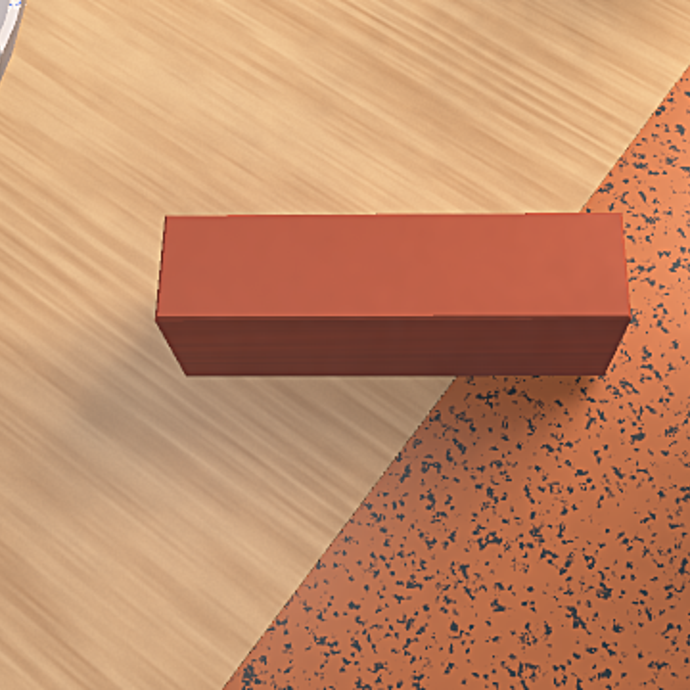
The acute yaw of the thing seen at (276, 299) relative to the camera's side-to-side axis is 1 deg.
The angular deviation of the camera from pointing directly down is 23 deg.
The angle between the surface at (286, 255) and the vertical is 90 deg.
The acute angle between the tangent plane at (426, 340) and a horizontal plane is 90 deg.
